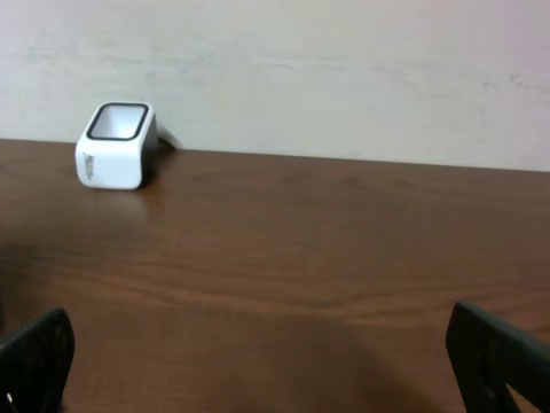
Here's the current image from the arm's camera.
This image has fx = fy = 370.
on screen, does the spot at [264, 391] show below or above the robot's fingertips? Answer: In the 2D image, the spot at [264, 391] is below the robot's fingertips.
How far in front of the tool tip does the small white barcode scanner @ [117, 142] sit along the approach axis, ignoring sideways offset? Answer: Roughly 39.3 centimeters ahead of the tips.
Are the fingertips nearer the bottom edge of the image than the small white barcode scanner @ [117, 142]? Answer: Yes.
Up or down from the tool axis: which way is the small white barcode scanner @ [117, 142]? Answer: You'd move down.
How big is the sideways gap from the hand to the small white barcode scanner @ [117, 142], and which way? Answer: It's 17.7 centimeters left.
